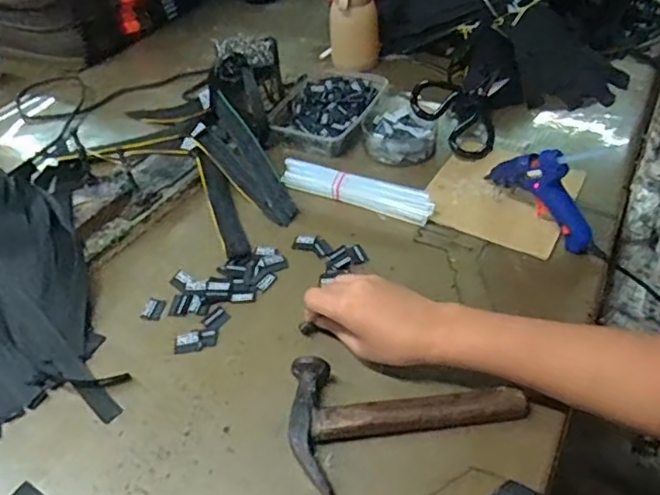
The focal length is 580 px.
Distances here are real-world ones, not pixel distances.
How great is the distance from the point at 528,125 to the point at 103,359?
0.577m

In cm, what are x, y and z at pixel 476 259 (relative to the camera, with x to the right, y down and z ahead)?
(15.2, 1.1, 59.5)

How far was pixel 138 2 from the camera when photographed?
3.471 feet

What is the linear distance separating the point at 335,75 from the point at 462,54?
0.226 metres

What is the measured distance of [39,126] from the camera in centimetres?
87.2

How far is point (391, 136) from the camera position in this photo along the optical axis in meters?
0.729

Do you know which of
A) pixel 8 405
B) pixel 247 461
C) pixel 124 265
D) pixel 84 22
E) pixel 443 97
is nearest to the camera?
pixel 247 461

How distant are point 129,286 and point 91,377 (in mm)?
105

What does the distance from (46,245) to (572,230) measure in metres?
0.523

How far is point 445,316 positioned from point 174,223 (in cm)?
34.8

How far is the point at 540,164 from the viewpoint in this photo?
0.574 m

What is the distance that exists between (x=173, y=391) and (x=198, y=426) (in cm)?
4.3

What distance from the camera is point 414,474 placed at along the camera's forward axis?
45.6cm

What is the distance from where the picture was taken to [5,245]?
1.893 feet

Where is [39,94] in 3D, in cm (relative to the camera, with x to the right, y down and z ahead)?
(-46.2, -24.7, 93.2)

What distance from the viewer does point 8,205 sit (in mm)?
615

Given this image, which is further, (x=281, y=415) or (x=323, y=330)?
(x=323, y=330)

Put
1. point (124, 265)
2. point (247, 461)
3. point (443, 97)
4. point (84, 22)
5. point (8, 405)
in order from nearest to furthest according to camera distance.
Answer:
point (247, 461), point (8, 405), point (124, 265), point (443, 97), point (84, 22)

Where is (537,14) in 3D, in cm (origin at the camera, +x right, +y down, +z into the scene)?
(31.6, -35.4, 83.5)

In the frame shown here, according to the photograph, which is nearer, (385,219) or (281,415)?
(281,415)

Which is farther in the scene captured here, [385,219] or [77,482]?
[385,219]

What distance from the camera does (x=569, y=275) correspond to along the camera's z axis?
567 mm

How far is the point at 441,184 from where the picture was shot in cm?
68.1
